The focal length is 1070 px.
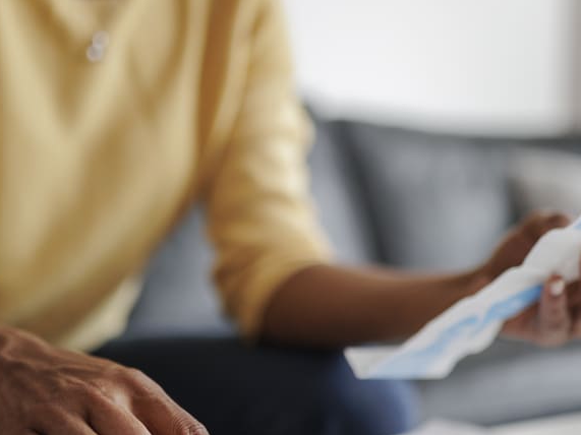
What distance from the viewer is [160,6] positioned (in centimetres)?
116

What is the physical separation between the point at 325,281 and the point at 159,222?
8.8 inches

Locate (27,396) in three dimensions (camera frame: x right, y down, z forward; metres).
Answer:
(-0.15, 0.10, 0.60)

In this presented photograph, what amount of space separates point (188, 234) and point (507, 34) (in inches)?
59.6

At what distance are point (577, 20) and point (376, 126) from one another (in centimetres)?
125

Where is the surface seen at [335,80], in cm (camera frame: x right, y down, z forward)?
(10, -32, 247)

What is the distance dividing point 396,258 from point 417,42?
2.47ft

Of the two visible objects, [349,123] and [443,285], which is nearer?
[443,285]

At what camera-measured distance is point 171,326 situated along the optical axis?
5.23ft

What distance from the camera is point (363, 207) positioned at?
215 centimetres

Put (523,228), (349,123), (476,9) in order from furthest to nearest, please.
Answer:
(476,9)
(349,123)
(523,228)

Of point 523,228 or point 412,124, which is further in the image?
point 412,124

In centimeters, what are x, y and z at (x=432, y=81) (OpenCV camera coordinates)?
(36, -35, 273)

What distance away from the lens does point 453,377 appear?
5.09 ft

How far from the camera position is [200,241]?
1.71 metres

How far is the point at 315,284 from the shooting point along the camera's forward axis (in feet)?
3.36

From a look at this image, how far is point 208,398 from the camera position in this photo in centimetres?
93

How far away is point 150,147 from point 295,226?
18 cm

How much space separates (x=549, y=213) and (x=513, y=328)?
0.10 m

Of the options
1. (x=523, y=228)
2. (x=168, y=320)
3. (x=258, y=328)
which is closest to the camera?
(x=523, y=228)

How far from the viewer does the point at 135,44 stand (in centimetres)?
114

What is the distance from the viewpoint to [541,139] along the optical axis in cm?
254

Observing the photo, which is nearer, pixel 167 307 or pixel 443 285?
pixel 443 285
